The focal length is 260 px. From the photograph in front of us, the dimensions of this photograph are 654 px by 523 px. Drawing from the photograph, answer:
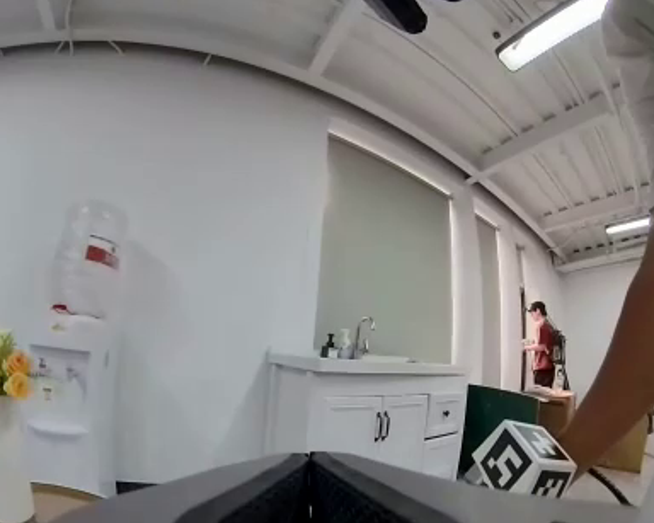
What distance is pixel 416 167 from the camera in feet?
8.026

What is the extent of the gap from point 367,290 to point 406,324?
1.450 feet

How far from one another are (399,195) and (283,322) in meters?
1.580

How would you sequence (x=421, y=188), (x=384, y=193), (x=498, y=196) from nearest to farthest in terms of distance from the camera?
(x=384, y=193), (x=421, y=188), (x=498, y=196)

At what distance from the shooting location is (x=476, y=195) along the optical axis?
2.798 metres

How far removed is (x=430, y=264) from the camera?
2.236 meters

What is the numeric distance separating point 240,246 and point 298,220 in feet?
1.291

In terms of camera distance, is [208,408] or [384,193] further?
[384,193]

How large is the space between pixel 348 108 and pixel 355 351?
6.371ft

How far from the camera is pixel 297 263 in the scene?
1.474 metres

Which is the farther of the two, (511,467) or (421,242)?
(421,242)

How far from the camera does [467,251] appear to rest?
2457 mm

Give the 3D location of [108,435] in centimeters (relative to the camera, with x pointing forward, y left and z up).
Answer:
(68.3, 91.3, -67.2)

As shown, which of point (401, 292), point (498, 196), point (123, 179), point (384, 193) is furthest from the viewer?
point (498, 196)

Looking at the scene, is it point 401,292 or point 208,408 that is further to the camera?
point 401,292

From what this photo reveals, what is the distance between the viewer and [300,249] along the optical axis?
1.510m

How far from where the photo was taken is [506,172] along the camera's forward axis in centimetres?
268.0

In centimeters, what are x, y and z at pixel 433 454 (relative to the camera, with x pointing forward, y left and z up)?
(100.4, -55.8, -92.5)

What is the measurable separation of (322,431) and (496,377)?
2617 mm

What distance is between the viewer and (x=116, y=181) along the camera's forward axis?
1132 millimetres

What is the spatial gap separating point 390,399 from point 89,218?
145.8 cm

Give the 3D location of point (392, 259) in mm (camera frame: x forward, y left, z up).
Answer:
(2008, -510, 21)

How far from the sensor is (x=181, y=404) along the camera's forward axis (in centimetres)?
97.0
